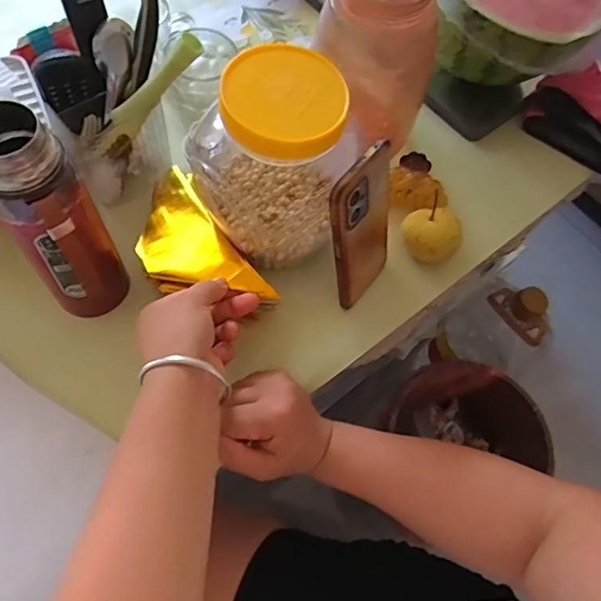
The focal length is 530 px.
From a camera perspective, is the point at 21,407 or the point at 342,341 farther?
the point at 342,341

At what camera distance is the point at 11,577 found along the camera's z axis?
39.6 cm

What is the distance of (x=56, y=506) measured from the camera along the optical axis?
1.358ft

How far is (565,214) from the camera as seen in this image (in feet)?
3.98

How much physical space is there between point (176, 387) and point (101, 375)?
0.17 metres

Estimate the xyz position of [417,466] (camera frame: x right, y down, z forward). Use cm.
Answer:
(9.3, 13.2, 42.2)

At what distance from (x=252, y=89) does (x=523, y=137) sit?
0.40 meters

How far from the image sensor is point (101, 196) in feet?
1.80

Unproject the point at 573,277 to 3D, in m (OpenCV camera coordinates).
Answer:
(0.624, -0.053, 1.196)

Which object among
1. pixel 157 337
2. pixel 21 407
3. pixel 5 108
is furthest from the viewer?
pixel 21 407

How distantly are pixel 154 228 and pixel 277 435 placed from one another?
0.25m

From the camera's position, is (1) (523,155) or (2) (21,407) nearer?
(2) (21,407)

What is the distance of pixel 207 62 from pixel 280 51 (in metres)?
0.22

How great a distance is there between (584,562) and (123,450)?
297 millimetres

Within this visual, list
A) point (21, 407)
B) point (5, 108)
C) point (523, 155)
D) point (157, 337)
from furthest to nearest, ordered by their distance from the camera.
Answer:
point (523, 155), point (21, 407), point (157, 337), point (5, 108)

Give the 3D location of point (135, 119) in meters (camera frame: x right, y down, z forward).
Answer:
(-0.154, -0.169, 0.489)

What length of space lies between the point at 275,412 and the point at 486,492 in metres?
0.17

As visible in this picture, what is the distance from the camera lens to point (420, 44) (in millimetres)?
475

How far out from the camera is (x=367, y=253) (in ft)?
1.60

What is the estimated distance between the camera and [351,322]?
21.28 inches

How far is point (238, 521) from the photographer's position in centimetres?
52.2

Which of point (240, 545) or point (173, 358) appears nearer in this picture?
point (173, 358)

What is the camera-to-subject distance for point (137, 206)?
56.3 cm
